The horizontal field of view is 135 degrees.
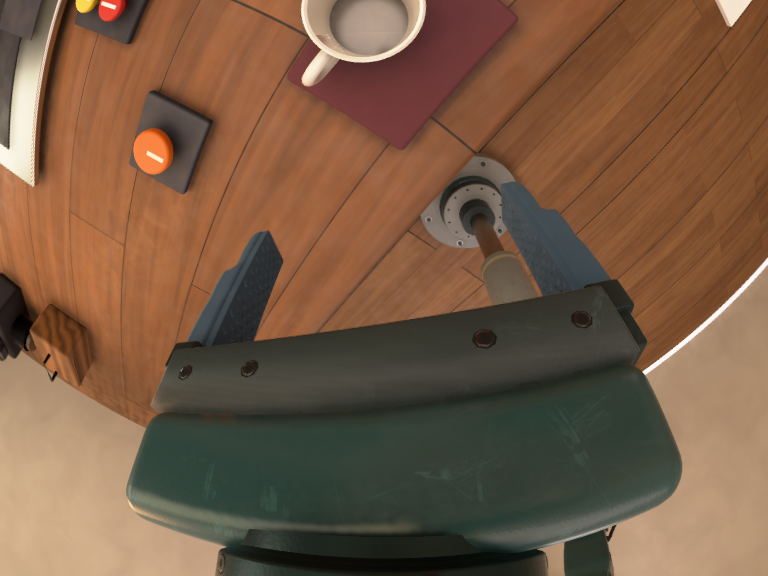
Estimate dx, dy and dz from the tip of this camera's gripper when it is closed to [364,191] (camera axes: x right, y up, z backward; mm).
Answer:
(-23, 85, -228)

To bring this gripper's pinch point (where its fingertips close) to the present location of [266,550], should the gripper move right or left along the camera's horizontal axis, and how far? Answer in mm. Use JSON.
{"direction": "left", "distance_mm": 17}

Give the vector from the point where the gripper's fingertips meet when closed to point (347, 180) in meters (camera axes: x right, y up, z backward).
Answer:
(-0.043, 0.096, -0.218)

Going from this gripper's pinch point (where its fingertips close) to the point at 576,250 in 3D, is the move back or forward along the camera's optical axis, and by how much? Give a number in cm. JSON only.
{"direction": "back", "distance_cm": 6.0}

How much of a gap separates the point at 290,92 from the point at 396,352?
13.36 inches

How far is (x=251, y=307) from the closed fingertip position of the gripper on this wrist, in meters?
0.071

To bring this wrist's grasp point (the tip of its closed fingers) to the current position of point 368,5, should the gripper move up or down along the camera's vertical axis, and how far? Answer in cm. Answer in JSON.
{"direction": "up", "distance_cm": 23.0}

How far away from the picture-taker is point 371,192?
378mm

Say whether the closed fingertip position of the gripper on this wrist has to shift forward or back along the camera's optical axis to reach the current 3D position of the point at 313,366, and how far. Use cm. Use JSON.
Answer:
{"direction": "back", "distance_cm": 8.6}

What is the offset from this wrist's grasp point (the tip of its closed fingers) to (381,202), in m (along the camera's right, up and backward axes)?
(-0.003, 0.073, -0.237)

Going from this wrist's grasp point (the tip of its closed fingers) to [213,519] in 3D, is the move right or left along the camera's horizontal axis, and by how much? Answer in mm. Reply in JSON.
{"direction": "left", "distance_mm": 29}

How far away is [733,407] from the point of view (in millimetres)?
1246

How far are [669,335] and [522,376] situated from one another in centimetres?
270.9

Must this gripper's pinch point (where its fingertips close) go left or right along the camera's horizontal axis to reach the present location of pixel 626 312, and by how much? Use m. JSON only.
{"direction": "right", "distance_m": 0.063}

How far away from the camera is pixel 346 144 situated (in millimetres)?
339

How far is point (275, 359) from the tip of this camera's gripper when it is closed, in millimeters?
97

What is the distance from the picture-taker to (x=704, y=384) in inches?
60.90

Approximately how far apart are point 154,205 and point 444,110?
0.405 m

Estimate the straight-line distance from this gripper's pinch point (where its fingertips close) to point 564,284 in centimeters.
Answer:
8.9

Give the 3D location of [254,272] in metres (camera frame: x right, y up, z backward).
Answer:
(-0.055, 0.007, -0.131)
